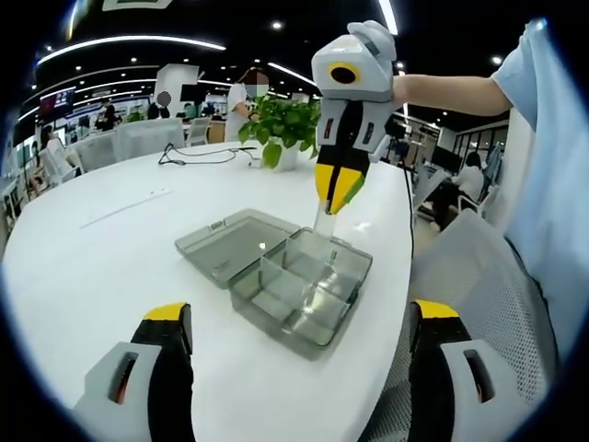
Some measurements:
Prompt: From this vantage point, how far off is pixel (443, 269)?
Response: ~25.3 centimeters.

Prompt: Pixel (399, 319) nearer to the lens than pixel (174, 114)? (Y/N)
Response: Y.

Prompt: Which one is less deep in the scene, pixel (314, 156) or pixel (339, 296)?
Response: Pixel (339, 296).

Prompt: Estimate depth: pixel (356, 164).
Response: ~17.1 centimeters.

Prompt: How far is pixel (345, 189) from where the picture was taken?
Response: ~17.5 centimeters.

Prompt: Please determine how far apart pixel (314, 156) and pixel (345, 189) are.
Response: ~57.2 centimeters.

